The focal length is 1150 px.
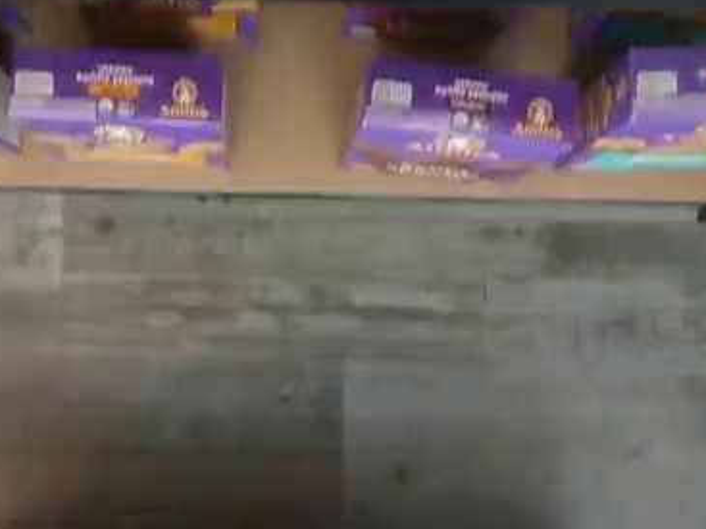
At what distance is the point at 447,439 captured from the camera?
3.297 ft

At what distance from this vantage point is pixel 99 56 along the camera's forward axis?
28.87 inches

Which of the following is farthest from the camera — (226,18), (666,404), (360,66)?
(666,404)

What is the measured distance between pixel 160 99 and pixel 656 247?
19.35 inches

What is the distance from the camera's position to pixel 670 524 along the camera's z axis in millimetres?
1015

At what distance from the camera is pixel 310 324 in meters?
1.001

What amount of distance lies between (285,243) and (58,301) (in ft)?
0.663

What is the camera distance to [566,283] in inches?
40.09

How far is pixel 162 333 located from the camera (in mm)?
991

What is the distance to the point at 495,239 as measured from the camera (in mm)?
1016

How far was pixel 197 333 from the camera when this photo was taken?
994 mm

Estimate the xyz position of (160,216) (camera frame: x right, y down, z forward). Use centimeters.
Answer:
(-16.7, -4.2, 99.5)

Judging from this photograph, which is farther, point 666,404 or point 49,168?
point 666,404

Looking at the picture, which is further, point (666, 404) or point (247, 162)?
point (666, 404)

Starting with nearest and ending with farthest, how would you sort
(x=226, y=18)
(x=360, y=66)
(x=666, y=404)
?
1. (x=226, y=18)
2. (x=360, y=66)
3. (x=666, y=404)

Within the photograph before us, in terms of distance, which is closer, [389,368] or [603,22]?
[603,22]

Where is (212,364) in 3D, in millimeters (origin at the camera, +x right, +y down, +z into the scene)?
(-121, 86, 993)

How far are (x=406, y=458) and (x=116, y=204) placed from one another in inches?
13.09

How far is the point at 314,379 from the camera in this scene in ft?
3.278

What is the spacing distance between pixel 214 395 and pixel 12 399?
0.173m

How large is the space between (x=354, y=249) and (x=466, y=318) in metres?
0.113

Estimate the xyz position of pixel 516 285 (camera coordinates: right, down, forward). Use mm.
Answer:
(141, 18, 1015)

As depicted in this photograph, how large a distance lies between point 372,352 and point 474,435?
0.112 metres
